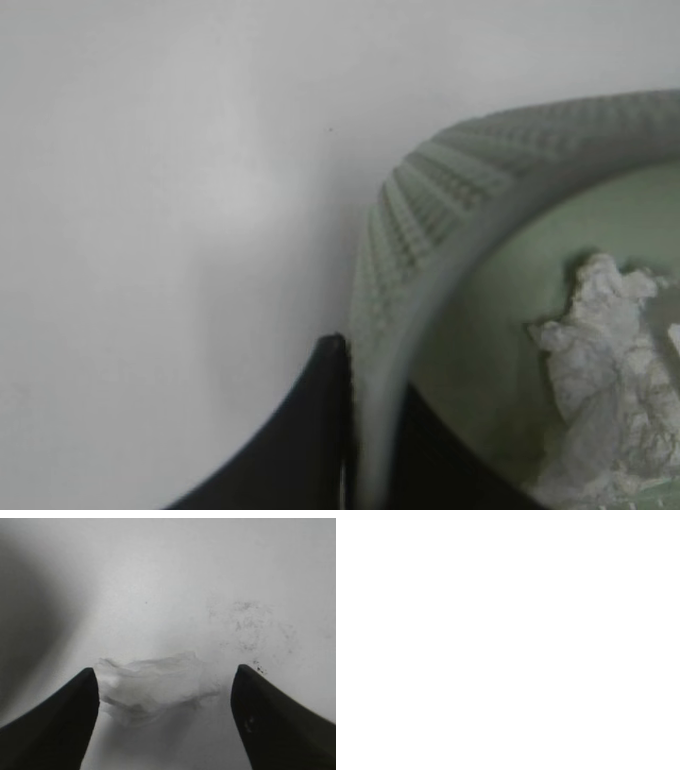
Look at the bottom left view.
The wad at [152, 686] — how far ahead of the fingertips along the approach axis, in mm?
32

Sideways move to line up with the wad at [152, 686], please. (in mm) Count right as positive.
-8

